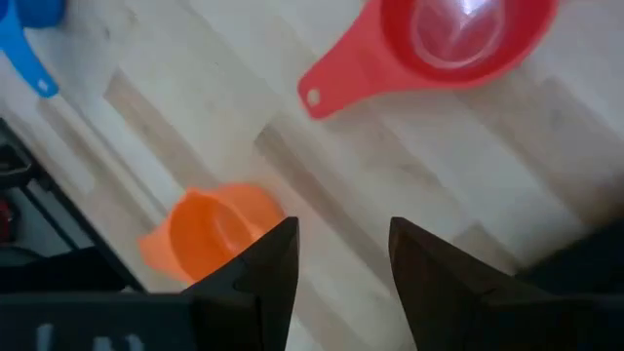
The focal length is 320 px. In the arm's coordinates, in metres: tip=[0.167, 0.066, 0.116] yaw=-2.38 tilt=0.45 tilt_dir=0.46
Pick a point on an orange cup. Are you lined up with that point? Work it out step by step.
Orange cup: pixel (219, 218)
Going straight down, the gripper lands at: (408, 167)
Error right in the picture: about -0.159 m
Error up in the picture: about -0.057 m
Picture right, in the arm's axes = (cos(yaw), sin(yaw)) = (cos(-2.38), sin(-2.38)) = (-0.724, -0.690)
Picture up, in the arm's axes = (-sin(yaw), cos(yaw)) = (0.690, -0.724)
Move = error right * picture right + error up * picture up = -0.159 * (-0.724, -0.690) + (-0.057) * (0.690, -0.724) = (0.076, 0.151) m
Target = tip + move = (0.167, 0.066) + (0.076, 0.151) = (0.243, 0.217) m
Length of the move = sqrt(0.076^2 + 0.151^2) = 0.169 m
Lined up (within 0.02 m)? 0.169 >= 0.02, so no
